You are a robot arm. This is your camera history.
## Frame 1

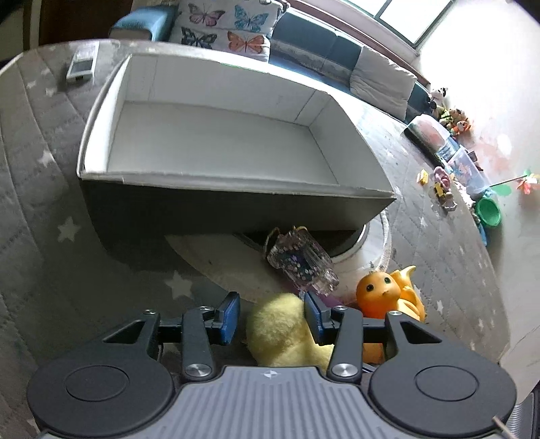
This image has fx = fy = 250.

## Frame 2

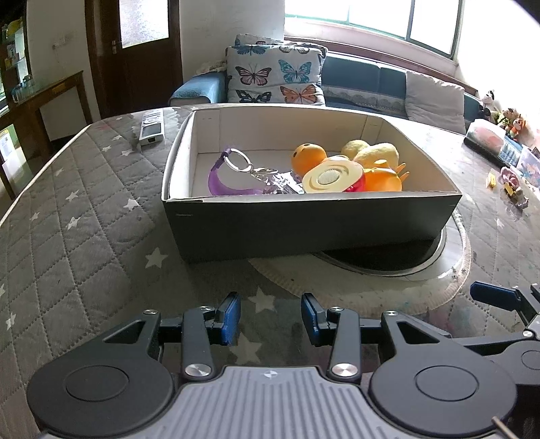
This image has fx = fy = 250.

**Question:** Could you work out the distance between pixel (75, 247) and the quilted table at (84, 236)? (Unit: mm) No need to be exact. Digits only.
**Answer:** 17

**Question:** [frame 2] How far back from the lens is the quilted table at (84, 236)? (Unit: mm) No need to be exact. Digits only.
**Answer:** 225

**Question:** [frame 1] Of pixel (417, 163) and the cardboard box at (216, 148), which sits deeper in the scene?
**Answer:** pixel (417, 163)

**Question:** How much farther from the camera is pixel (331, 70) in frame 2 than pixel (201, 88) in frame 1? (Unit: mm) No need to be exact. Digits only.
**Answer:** 1207

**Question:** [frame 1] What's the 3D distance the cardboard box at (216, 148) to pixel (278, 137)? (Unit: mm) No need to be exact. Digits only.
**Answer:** 96

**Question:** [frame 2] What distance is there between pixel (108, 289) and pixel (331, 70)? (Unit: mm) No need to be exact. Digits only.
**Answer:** 1861

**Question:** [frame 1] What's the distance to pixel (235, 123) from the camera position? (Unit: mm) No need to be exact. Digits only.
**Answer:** 286

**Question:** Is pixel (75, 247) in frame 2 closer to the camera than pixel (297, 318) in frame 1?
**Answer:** No.

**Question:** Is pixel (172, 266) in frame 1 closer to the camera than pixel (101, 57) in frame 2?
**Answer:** Yes.

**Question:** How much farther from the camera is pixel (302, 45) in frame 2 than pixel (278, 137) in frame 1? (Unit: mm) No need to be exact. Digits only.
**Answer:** 966

